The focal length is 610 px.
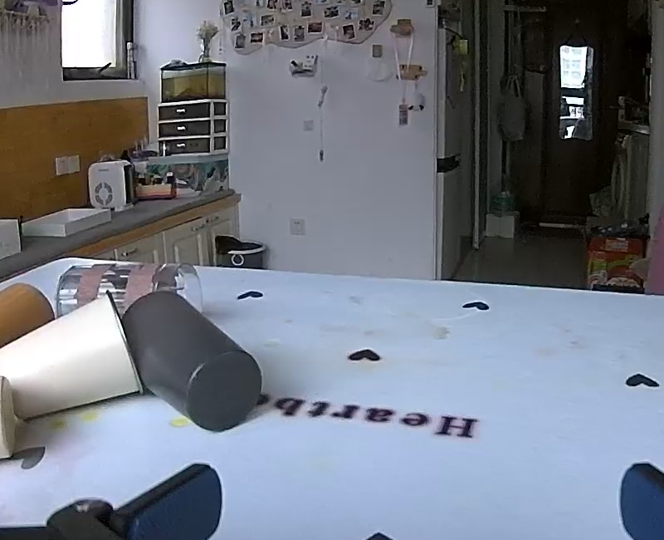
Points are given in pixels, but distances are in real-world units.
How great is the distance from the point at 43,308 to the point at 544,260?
345.9cm

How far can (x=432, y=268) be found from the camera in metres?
3.082

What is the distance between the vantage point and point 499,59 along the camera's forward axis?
13.966 feet

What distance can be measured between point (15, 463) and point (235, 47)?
10.273 feet

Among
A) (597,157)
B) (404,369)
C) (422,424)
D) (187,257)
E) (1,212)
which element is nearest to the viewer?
(422,424)

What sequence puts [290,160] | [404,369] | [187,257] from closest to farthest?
1. [404,369]
2. [187,257]
3. [290,160]

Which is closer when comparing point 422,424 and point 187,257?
point 422,424

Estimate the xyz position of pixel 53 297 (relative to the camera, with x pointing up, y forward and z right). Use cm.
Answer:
(-2.9, 74.8, -36.5)

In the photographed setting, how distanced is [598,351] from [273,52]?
9.631 feet

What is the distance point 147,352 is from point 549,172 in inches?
176.74

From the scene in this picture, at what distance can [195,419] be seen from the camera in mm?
399

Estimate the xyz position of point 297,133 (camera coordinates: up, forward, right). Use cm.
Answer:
(70.7, 316.3, -18.9)

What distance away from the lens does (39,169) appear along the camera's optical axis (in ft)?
8.875

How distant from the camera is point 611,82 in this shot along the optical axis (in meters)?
4.207

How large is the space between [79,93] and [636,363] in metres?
3.072

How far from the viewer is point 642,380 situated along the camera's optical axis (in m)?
0.442

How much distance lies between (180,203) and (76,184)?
0.593 meters

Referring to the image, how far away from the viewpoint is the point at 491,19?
13.754ft

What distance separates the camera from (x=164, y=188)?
9.947 ft

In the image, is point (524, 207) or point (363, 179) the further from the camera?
point (524, 207)

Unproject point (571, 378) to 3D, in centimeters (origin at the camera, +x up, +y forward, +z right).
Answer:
(-8.5, 45.5, 18.7)

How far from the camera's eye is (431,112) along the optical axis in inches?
114.10

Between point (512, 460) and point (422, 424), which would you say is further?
point (422, 424)
